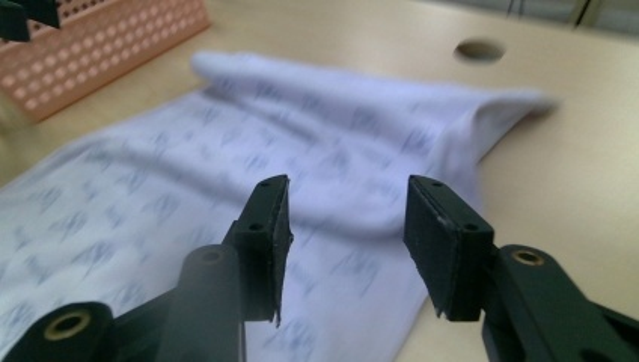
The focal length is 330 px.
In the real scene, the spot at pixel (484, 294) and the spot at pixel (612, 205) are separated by 9in, point to point.
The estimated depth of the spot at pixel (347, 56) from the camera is 15in.
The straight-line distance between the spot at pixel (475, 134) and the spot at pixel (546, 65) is 6in.
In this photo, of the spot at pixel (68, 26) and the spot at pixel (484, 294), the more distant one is the spot at pixel (68, 26).
